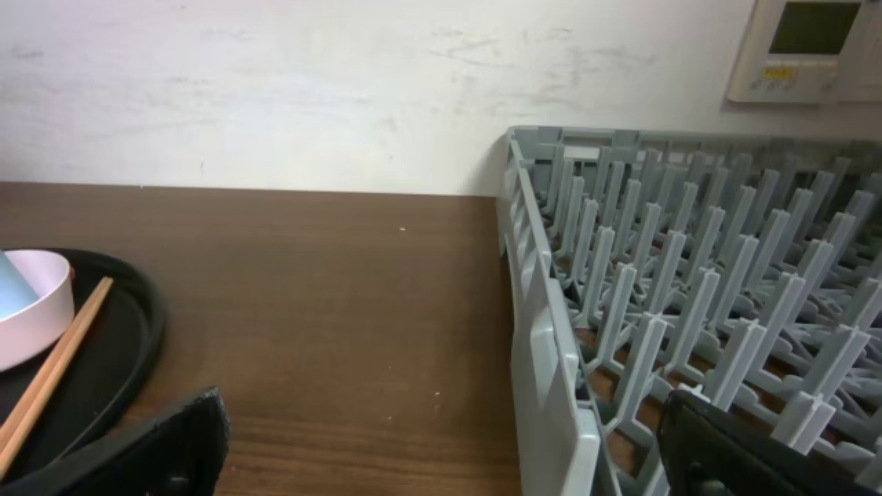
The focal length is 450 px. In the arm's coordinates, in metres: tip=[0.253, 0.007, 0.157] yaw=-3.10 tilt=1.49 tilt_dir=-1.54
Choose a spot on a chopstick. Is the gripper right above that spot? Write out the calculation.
Chopstick: pixel (32, 404)
Where the gripper would land: below the image
Offset right in the image ≈ -0.255 m
Offset up in the image ≈ 0.131 m
Image right, in the arm's axes = (cos(yaw), sin(yaw)) = (cos(-3.10), sin(-3.10)) = (-0.999, -0.042)
Image up, in the arm's axes = (-sin(yaw), cos(yaw)) = (0.042, -0.999)
Move = offset right × image right + offset up × image up = -0.255 × (-0.999, -0.042) + 0.131 × (0.042, -0.999) = (0.260, -0.120) m
Target = tip + move = (0.253, 0.007) + (0.260, -0.120) = (0.513, -0.113) m
Distance to move = √(0.260² + (-0.120)²) = 0.286 m
Lined up (within 0.02 m)? 0.286 ≥ 0.02, so no
